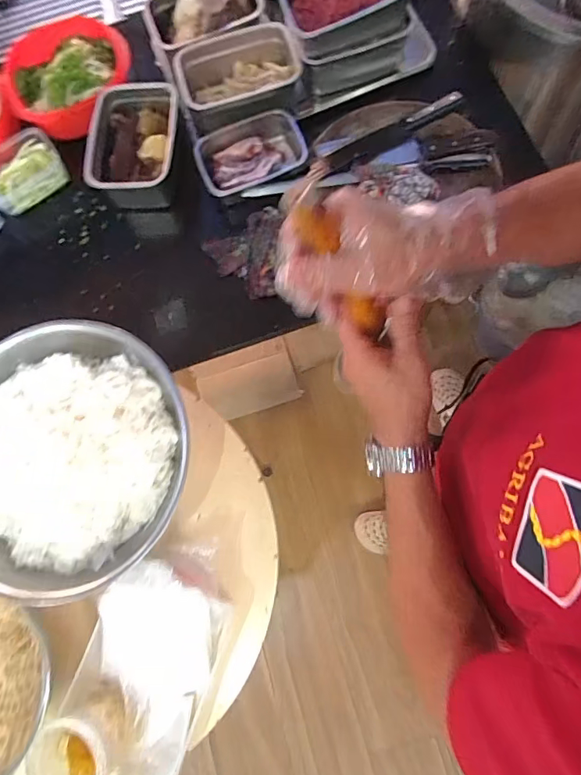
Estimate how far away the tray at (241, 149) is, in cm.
85.5
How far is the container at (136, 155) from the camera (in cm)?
86.9
